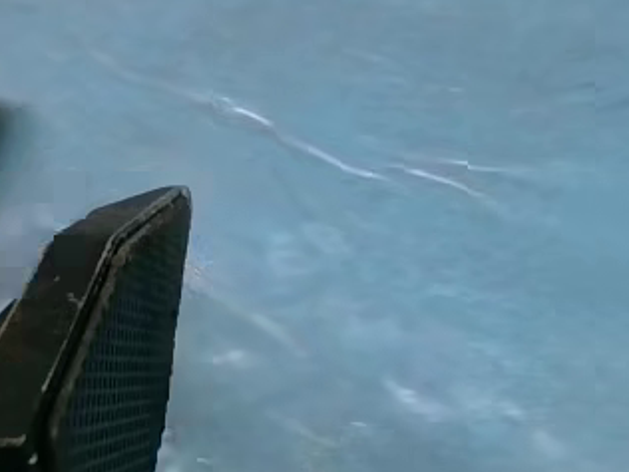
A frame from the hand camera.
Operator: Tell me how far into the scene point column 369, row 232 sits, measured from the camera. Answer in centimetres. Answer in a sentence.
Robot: The distance from the camera to point column 369, row 232 is 23.1 centimetres.
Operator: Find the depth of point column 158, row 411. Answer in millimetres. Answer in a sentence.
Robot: In camera coordinates, point column 158, row 411 has a depth of 91 millimetres.
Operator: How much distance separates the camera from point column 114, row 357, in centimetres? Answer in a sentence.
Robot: Point column 114, row 357 has a depth from the camera of 7.6 centimetres.
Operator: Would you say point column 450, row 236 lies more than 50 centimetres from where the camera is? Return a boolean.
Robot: false
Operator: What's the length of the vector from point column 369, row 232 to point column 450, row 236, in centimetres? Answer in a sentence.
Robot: The 3D distance between point column 369, row 232 and point column 450, row 236 comes to 2.5 centimetres.
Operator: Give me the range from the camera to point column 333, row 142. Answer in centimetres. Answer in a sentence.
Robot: In this image, the depth of point column 333, row 142 is roughly 26.2 centimetres.
